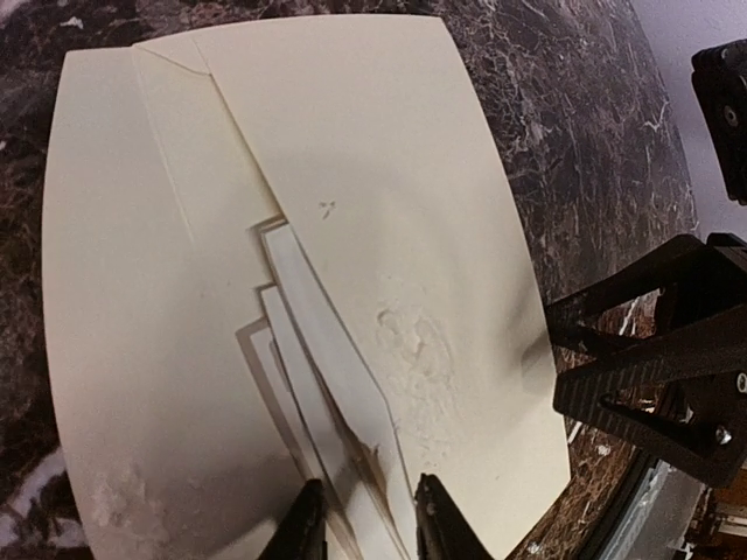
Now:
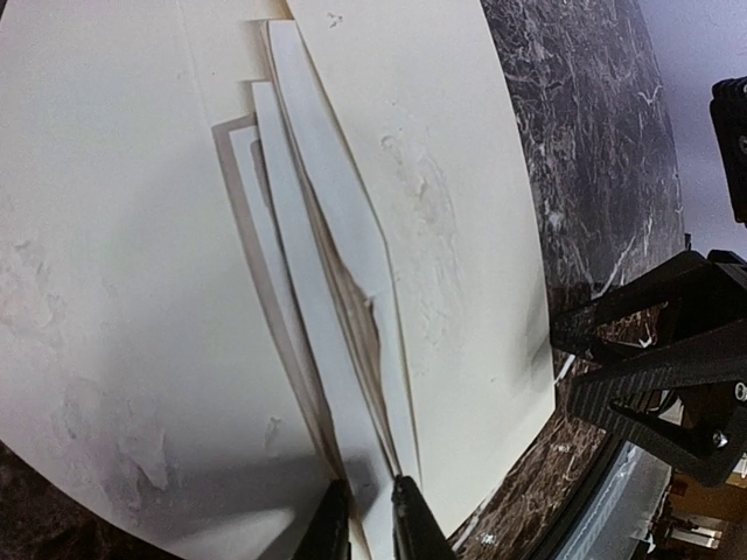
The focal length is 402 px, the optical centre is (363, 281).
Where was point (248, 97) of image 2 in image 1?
[260, 301]
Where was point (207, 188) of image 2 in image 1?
[235, 387]
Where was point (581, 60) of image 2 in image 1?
[582, 119]
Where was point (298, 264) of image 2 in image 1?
[318, 428]
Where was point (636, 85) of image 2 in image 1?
[642, 116]
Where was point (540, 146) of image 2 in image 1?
[541, 238]
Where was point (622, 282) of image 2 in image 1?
[633, 332]
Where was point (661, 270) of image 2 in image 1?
moved
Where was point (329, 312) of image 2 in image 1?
[348, 457]
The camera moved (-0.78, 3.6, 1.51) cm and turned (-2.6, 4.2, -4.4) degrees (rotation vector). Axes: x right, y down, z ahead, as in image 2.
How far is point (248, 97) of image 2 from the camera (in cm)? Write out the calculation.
Match in image 1: (260, 301)
Lens distortion: too large to triangulate
Depth: about 7.5 cm
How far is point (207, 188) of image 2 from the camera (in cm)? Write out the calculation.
Match in image 1: (235, 387)
Lens distortion: too large to triangulate
Depth: about 7.2 cm
